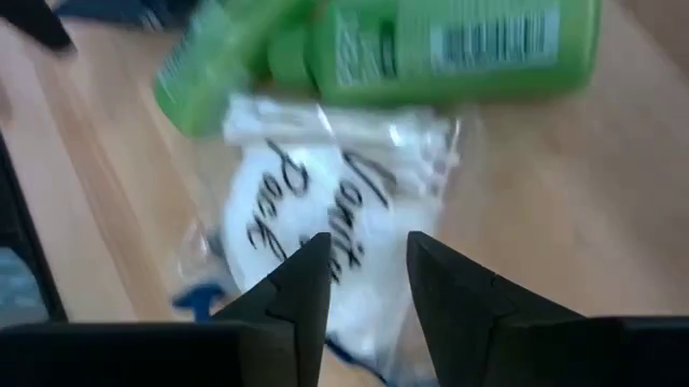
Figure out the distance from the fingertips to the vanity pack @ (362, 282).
Something like 0.5 in.
